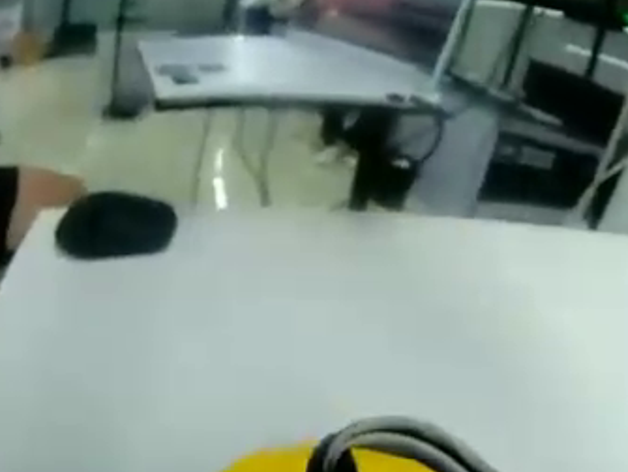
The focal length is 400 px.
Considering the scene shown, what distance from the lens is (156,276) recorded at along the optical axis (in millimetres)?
266

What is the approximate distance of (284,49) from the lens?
46.3 centimetres

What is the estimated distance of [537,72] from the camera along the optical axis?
2.876 metres

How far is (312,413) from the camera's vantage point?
0.195m

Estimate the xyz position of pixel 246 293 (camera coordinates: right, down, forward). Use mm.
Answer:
(-47, 39, 270)

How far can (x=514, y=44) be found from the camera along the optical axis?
3.380 m

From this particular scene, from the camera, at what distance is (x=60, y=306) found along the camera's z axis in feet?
0.722

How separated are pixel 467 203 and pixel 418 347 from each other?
1981mm

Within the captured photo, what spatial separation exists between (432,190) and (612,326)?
202.2 cm

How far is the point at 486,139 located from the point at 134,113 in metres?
2.540

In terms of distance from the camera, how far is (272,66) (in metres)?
0.349

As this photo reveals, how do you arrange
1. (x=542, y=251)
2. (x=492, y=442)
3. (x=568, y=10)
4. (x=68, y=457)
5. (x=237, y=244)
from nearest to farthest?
(x=68, y=457) → (x=492, y=442) → (x=237, y=244) → (x=542, y=251) → (x=568, y=10)

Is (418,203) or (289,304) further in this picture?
(418,203)

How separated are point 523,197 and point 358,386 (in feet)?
7.459

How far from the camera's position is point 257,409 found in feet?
0.629

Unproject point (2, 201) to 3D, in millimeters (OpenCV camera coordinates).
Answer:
(-533, -72, 528)

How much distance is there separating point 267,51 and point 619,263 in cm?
56.4

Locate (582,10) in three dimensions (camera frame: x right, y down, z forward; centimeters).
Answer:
(238.6, -211.2, 256.0)

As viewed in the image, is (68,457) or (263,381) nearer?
(68,457)

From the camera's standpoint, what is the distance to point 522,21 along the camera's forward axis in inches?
127.38

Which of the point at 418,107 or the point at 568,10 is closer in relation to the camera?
the point at 418,107

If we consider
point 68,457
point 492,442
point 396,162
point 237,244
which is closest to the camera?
point 68,457

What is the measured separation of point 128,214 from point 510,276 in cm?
34.9
